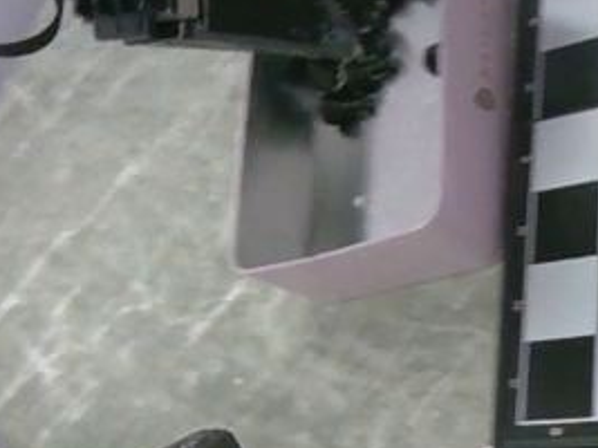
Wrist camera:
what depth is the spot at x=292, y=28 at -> The distance from the camera to the spot at x=292, y=28 is 39.8 centimetres.
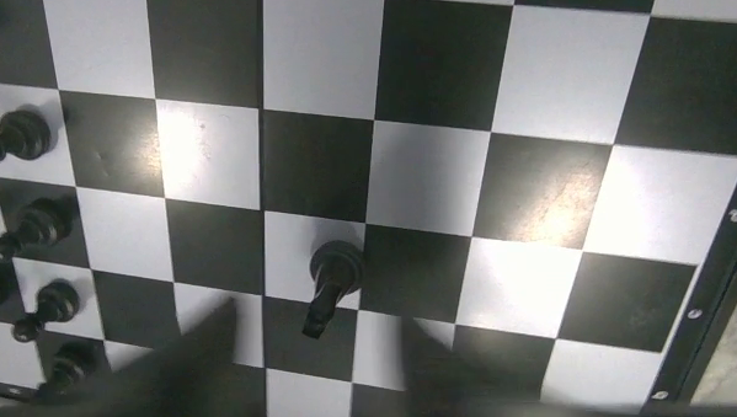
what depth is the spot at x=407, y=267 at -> The distance from the camera to the spot at x=407, y=267 is 16.6 centimetres.
